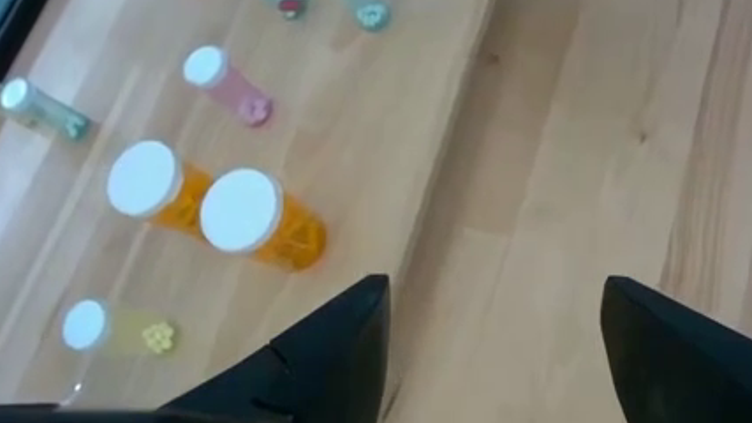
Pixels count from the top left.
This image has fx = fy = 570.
Prompt: Sideways, where's the white cap at (240, 208) compared to the fingertips? (Unit: centimeters)
Response: 11.7 centimetres left

Prompt: After going 10 centimetres forward, am I still short of the white cap at (240, 208)?
Response: yes

